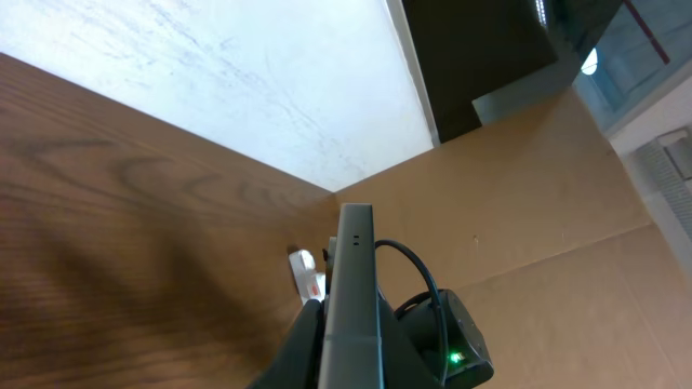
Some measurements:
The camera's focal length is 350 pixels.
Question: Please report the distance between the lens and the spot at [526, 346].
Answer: roughly 90.6 cm

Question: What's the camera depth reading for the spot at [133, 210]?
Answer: roughly 40.4 cm

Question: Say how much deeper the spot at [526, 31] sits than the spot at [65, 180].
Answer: roughly 45.5 cm

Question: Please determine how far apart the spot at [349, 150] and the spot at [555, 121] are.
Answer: roughly 57.5 cm

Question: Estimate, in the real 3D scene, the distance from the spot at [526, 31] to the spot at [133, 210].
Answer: roughly 85.9 cm

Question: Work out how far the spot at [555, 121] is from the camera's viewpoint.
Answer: roughly 95.3 cm

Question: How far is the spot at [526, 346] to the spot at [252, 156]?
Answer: roughly 83.2 cm

